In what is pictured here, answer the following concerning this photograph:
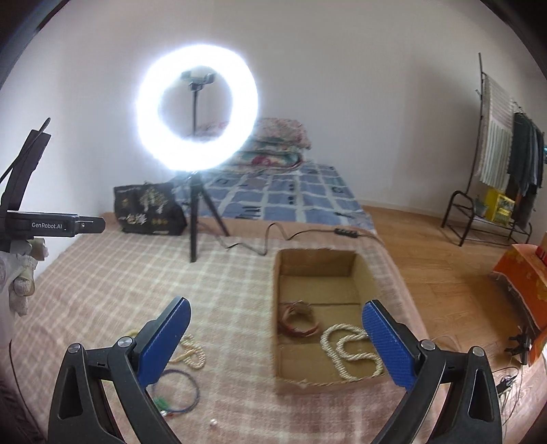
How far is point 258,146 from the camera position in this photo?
1083mm

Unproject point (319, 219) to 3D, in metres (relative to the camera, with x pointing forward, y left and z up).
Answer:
(0.701, -0.151, 0.061)

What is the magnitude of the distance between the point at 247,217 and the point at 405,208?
1.626 metres

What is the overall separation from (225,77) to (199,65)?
2.62 inches

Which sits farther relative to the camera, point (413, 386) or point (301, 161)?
point (301, 161)

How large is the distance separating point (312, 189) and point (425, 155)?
1278mm

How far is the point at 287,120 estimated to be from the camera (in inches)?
40.56

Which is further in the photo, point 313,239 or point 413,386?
point 313,239

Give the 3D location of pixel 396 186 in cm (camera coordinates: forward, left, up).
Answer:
(157.2, -105.4, 44.4)

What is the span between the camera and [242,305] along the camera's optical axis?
14.13 inches

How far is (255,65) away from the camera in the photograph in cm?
119.8

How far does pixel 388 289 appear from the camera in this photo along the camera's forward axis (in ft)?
1.255

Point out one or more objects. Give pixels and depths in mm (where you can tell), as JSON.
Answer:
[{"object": "reddish bracelet", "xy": [297, 320]}, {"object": "cardboard box", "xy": [283, 376]}, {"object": "dark cord ring", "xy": [181, 386]}, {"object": "cream necklace", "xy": [193, 352]}, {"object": "white bead necklace", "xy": [349, 358]}, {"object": "black tripod", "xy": [194, 219], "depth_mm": 457}]

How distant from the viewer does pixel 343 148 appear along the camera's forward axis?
1.486 metres

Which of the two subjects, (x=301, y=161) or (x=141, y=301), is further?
(x=301, y=161)

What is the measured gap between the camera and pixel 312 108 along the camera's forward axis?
1.354 metres

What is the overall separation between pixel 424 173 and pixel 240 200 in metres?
1.652

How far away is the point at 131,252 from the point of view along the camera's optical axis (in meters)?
0.467
